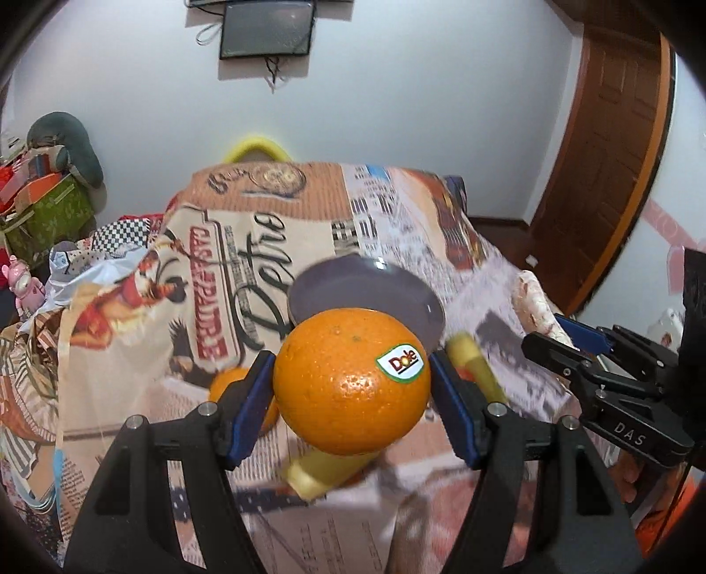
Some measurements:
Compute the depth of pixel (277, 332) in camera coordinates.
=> ~29.4 cm
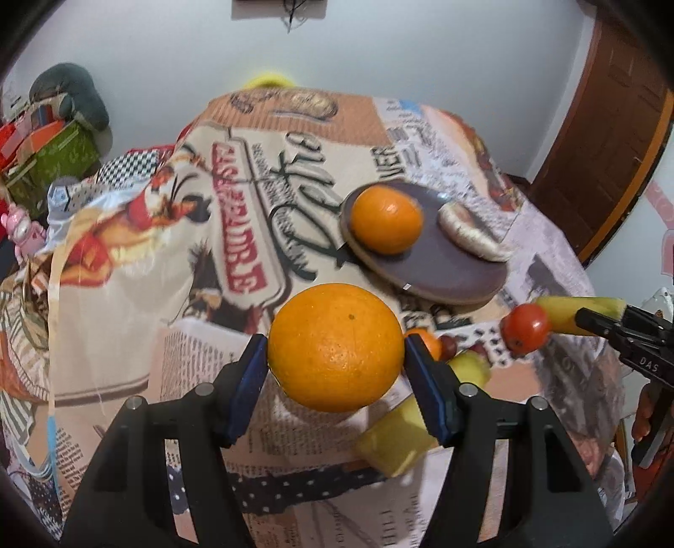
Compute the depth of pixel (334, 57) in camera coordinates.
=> ~90.2 cm
